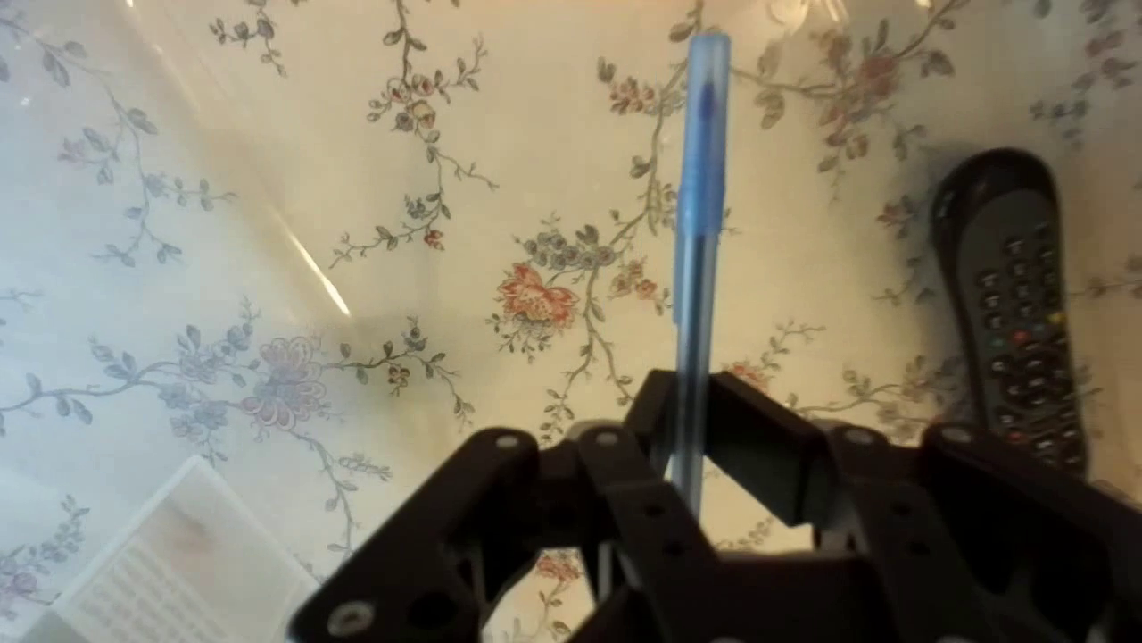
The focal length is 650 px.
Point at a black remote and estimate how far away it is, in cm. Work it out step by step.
Location: (1017, 313)
Endpoints: (957, 323), (1064, 311)
Size in the image = √((1064 − 957)² + (323 − 311)²) = 108 px
True size ≈ 4.7 cm
Distance = focal length × true size ÷ size in the image = 650 × 4.7 ÷ 108 = 28.3 cm
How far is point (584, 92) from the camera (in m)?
0.27
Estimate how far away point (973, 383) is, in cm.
31.4
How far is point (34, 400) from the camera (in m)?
0.28
